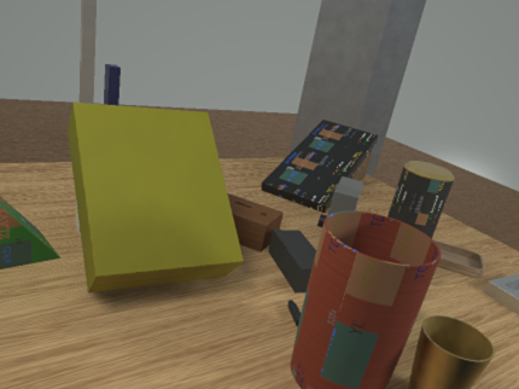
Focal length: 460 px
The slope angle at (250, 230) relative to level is 90 degrees.
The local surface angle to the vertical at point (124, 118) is 50 degrees.
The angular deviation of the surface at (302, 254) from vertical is 90 degrees.
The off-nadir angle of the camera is 69 degrees.
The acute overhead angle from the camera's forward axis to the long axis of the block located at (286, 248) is 22 degrees.
